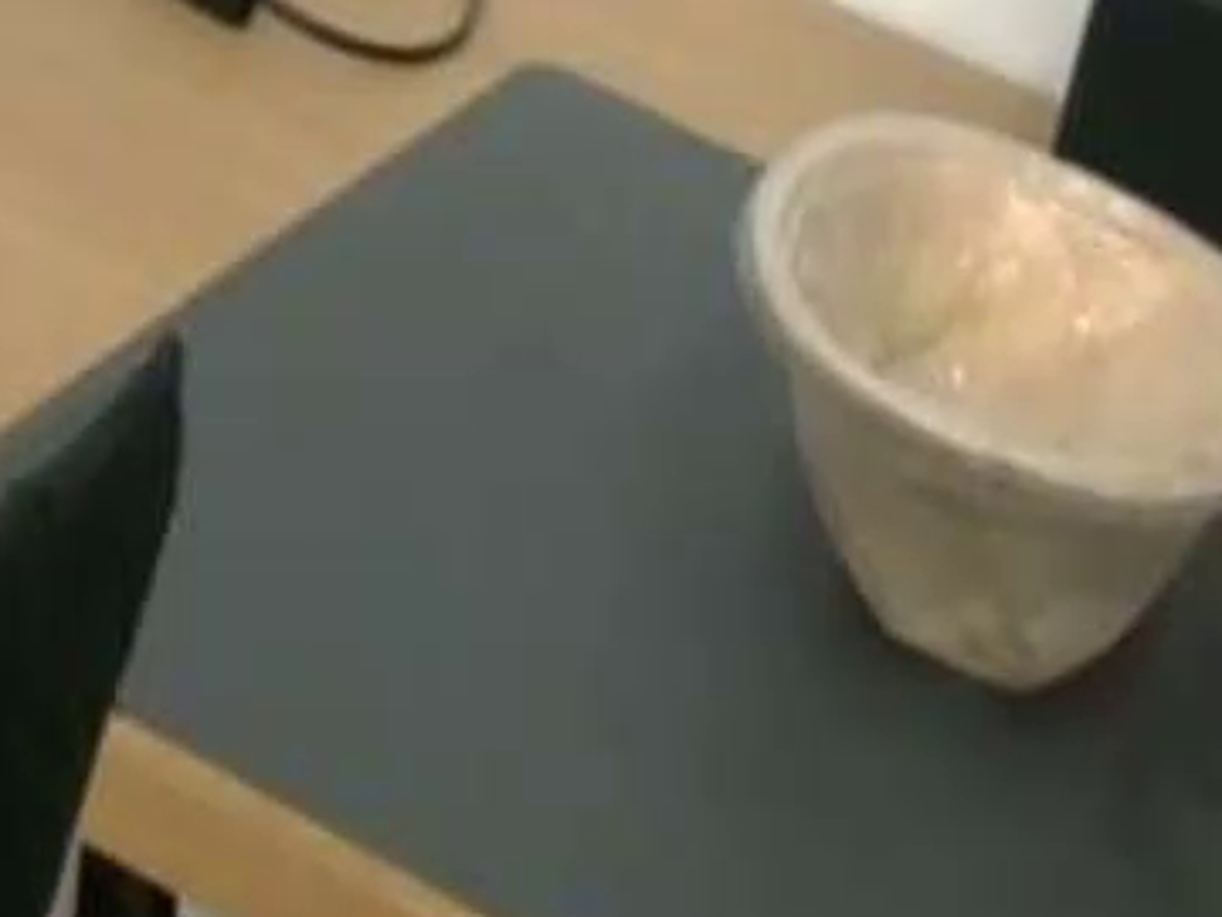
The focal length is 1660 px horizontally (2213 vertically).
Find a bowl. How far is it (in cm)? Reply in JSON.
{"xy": [1043, 378], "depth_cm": 49.9}
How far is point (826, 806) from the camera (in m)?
0.380
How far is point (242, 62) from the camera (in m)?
0.608
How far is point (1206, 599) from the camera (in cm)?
49.6
